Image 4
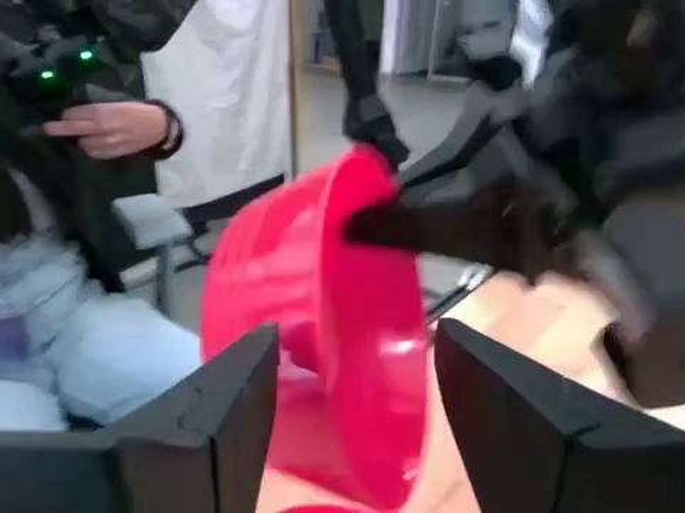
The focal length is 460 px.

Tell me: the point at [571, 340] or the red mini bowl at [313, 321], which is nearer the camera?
the red mini bowl at [313, 321]

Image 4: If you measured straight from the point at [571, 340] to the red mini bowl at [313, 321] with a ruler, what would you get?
Straight line: 451mm.

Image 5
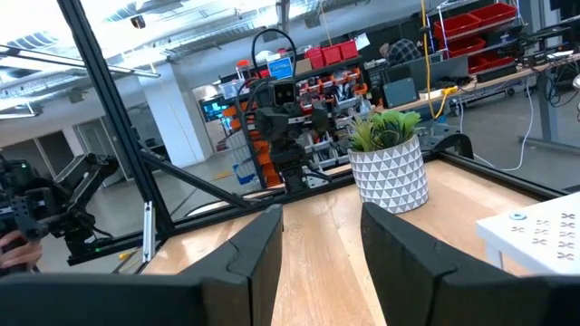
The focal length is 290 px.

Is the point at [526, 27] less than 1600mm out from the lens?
Nope

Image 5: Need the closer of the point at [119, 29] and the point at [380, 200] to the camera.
The point at [380, 200] is closer to the camera.

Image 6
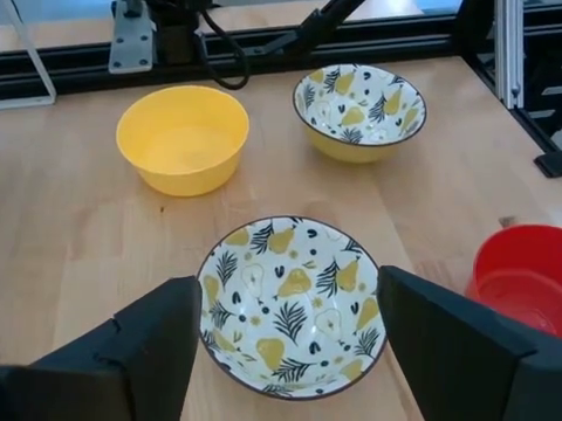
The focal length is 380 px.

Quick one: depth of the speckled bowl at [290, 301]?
Looks like 280mm.

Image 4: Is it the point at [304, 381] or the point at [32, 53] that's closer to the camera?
Pretty sure it's the point at [304, 381].

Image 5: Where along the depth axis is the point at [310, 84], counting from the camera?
Close to 2116mm.

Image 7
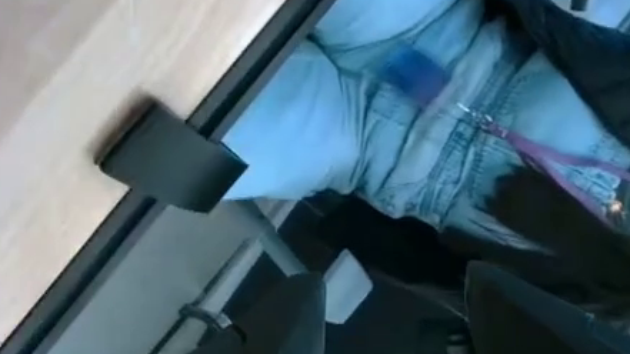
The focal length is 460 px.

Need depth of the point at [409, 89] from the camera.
Maybe 525mm.

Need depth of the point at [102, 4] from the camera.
About 108mm from the camera.

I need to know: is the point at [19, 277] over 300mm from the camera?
Nope

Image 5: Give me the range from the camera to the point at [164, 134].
It's about 5175mm away.

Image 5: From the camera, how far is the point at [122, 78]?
About 4997mm.

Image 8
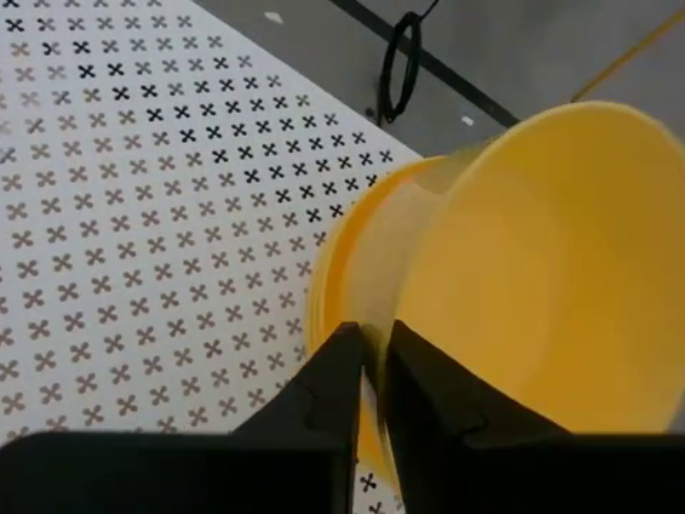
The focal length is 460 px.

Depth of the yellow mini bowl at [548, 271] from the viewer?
Close to 165mm.

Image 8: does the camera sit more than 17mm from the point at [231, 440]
Yep

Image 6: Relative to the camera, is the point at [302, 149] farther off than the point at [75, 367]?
Yep

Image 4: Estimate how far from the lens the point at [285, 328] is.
Somewhere near 126mm.

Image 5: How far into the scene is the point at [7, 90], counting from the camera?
4535mm or so.

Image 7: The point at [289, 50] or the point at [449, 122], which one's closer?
The point at [289, 50], by the look of it.

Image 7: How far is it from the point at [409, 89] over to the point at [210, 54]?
Straight line: 416mm.

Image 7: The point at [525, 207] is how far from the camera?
Roughly 496mm from the viewpoint.

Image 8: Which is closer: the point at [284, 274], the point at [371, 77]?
The point at [284, 274] is the nearer one.

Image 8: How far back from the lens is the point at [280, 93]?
Close to 219mm.

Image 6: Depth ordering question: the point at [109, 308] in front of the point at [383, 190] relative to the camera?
Yep

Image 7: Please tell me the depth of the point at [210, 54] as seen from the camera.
Looks like 138mm.

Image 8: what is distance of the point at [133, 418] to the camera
160mm from the camera.

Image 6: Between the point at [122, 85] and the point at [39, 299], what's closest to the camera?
It's the point at [39, 299].

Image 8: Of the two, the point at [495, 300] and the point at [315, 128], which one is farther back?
The point at [315, 128] is farther.

